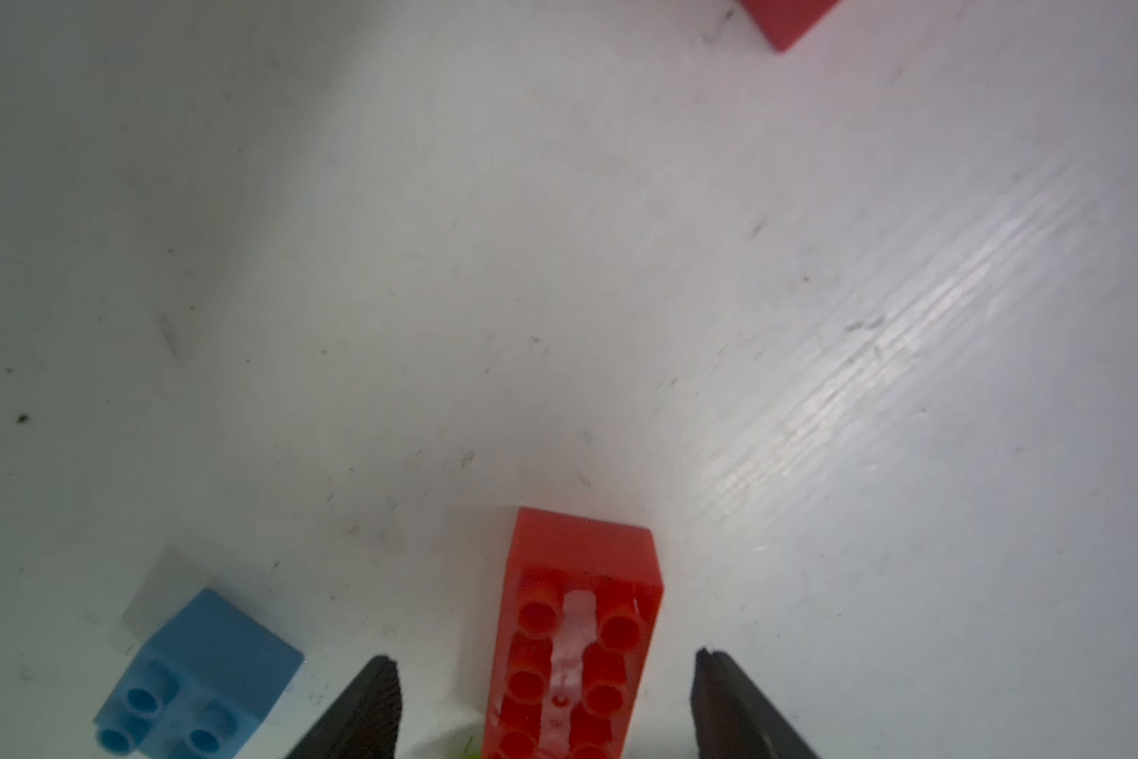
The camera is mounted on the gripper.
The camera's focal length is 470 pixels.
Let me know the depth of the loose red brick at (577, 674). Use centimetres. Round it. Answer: 10 cm
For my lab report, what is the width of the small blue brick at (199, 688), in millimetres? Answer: 31 mm
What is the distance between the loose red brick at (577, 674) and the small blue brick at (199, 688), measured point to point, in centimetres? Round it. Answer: 9 cm
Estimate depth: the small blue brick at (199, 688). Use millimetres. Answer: 108 mm
